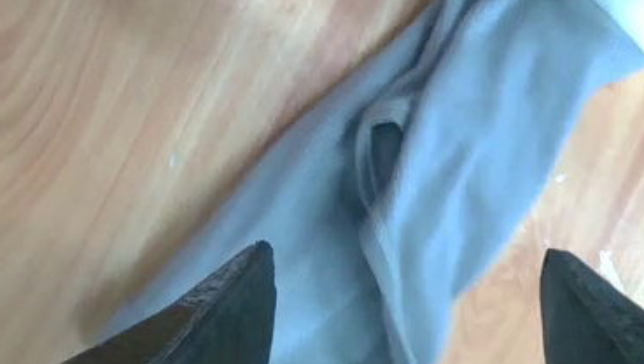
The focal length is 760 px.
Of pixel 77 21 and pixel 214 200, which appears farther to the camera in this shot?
pixel 214 200

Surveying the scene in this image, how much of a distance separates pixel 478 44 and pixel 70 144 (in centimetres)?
12.4

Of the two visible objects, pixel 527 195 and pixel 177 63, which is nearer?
pixel 177 63

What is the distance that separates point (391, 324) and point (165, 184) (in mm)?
80

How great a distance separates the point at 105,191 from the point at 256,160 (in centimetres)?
4.4

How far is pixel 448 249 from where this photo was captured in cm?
24.0

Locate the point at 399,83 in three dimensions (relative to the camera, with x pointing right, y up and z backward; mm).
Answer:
(25, 31, -238)

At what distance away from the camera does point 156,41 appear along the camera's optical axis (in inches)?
8.65

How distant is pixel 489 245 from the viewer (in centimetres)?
24.8

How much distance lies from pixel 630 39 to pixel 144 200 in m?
0.168

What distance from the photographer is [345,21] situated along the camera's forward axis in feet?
0.790

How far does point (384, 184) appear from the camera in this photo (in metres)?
0.233

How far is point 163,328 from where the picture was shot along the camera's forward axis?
0.103 metres

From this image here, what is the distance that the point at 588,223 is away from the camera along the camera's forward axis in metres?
0.292

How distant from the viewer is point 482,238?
0.804ft

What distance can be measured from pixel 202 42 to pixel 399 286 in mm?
94

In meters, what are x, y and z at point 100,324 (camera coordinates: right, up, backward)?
(-0.062, -0.040, -0.224)

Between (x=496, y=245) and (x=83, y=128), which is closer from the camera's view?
(x=83, y=128)

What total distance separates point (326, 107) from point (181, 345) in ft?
0.489

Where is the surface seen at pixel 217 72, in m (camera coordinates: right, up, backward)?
(-0.030, 0.032, -0.227)

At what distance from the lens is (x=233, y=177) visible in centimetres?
23.3
